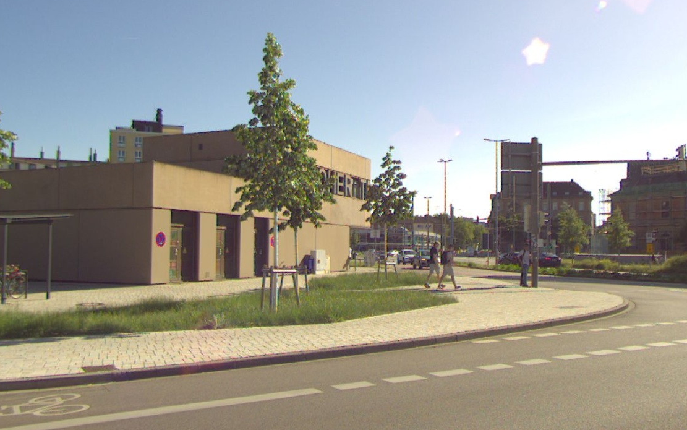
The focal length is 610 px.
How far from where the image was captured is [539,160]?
2640cm

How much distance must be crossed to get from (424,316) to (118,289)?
40.3 ft

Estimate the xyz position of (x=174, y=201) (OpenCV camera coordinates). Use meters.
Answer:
(-6.79, -0.51, 24.39)

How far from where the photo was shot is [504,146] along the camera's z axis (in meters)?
26.6

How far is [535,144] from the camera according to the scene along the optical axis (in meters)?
26.8

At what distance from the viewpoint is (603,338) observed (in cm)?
948

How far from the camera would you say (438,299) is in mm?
16804

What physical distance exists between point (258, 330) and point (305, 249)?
24339 millimetres

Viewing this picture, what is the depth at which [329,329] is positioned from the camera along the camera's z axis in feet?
33.2

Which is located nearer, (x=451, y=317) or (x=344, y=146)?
(x=451, y=317)

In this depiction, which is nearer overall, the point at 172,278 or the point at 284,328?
the point at 284,328

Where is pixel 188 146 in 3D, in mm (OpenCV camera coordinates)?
(-8618, -3672, 33953)

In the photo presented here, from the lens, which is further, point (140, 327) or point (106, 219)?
point (106, 219)

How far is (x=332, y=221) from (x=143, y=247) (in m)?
16.3

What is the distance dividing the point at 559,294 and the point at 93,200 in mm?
17802

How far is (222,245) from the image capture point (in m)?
27.9

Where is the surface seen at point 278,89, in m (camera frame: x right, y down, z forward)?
(-1.45, -2.68, 13.64)

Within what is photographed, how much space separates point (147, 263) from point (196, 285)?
8.37ft

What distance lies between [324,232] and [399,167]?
11.0 metres

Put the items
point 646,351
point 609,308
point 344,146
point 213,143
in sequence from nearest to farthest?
1. point 646,351
2. point 609,308
3. point 213,143
4. point 344,146

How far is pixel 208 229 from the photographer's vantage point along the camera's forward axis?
26.4 m

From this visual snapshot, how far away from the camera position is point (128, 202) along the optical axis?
23653 mm

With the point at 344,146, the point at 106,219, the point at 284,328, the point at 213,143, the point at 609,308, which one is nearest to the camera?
the point at 284,328
